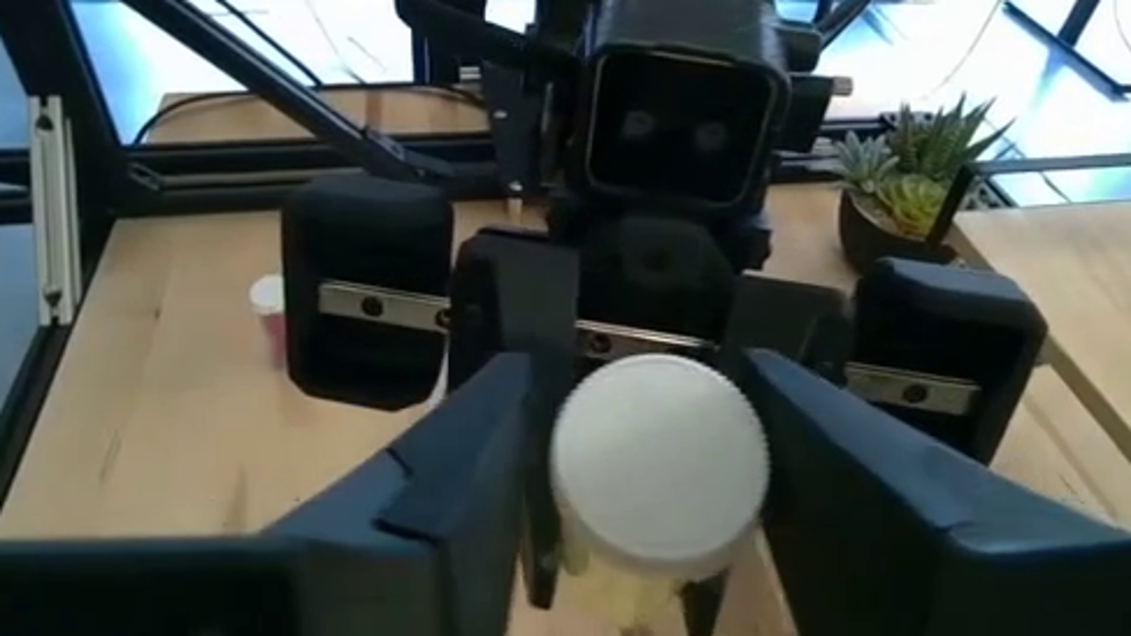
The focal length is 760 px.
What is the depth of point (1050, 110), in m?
2.680
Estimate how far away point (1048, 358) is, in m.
0.359
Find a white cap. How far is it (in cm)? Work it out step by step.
Pixel: (658, 442)
Edges: (659, 356), (659, 574)
Apparent size = 574 - 356 = 218 px
True size ≈ 2.5 cm
Distance = focal length · true size / apparent size = 760 · 2.5 / 218 = 8.7 cm
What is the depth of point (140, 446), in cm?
43.5
